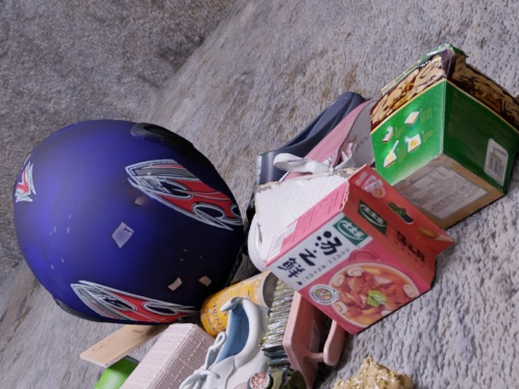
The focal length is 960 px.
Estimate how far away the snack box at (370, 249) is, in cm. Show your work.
Edges: (313, 205), (417, 298)
Actual size across the line of sight ≈ 12.3 cm
Size in pixels = sqrt((417 - 313)^2 + (298 - 205)^2) = 140 px
Distance = focal length * actual size / size in pixels = 960 * 12.3 / 140 = 84.3 cm
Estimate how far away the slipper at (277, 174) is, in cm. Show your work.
Edges: (362, 95), (248, 235)
Actual size across the line of sight ≈ 23.5 cm
Size in pixels = sqrt((362 - 248)^2 + (235 - 95)^2) = 181 px
Distance = focal length * actual size / size in pixels = 960 * 23.5 / 181 = 124.6 cm
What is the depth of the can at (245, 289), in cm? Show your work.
Edges: (199, 321), (276, 284)
Actual size across the line of sight ≈ 9.6 cm
Size in pixels = sqrt((276 - 199)^2 + (321 - 284)^2) = 85 px
Distance = focal length * actual size / size in pixels = 960 * 9.6 / 85 = 108.4 cm
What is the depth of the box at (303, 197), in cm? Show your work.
Edges: (258, 268), (367, 165)
Actual size across the line of sight ≈ 15.0 cm
Size in pixels = sqrt((367 - 258)^2 + (268 - 165)^2) = 150 px
Distance = focal length * actual size / size in pixels = 960 * 15.0 / 150 = 96.0 cm
